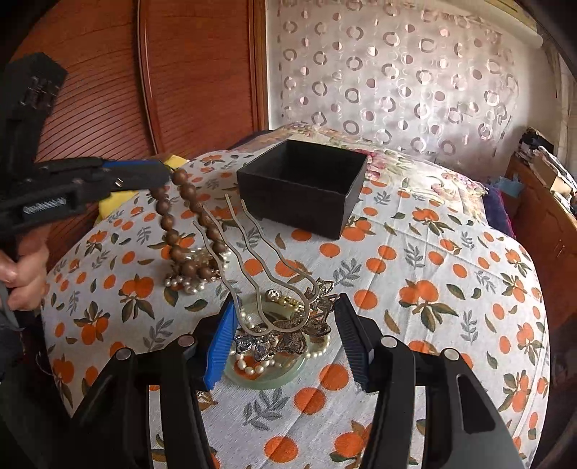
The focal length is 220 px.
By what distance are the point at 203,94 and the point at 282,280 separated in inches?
41.91

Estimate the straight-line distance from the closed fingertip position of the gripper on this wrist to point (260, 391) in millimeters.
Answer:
70

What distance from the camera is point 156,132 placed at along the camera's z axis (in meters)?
0.719

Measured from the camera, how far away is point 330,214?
21.6 cm

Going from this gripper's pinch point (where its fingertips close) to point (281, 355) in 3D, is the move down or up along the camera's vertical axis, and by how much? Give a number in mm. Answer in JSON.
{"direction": "down", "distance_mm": 45}

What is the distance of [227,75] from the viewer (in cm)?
89.8

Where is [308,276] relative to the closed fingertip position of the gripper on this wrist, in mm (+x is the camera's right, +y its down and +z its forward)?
(16, -10, 51)

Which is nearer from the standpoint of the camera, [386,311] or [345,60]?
[386,311]

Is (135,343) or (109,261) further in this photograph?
(109,261)

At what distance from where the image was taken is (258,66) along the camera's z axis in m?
1.031

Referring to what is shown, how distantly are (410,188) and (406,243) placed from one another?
79.5cm

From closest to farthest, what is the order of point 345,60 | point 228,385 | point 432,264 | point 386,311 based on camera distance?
point 228,385 → point 386,311 → point 432,264 → point 345,60

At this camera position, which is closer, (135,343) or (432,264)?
(135,343)

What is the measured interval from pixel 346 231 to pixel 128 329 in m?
0.252

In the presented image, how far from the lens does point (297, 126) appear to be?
1.341 m

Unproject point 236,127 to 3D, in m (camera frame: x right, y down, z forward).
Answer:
(-0.297, -0.672, 1.146)

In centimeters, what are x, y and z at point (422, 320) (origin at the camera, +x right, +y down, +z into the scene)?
(11.9, 6.8, 16.2)

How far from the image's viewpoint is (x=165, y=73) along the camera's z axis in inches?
23.92

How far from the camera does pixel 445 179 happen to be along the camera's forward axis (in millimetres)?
937

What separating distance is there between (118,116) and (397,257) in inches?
38.33

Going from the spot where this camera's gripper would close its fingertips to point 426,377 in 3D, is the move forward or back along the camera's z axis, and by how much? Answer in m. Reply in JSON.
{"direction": "back", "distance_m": 0.071}

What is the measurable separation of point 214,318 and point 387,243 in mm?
203

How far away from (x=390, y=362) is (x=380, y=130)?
7.048ft

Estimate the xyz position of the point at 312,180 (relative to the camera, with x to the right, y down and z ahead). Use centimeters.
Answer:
(3.8, -9.4, 32.4)

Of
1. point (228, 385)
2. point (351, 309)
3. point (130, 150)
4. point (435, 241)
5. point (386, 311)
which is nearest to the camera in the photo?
point (351, 309)

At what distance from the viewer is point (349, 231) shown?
24.6 cm

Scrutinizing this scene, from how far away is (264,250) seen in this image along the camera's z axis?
229 millimetres
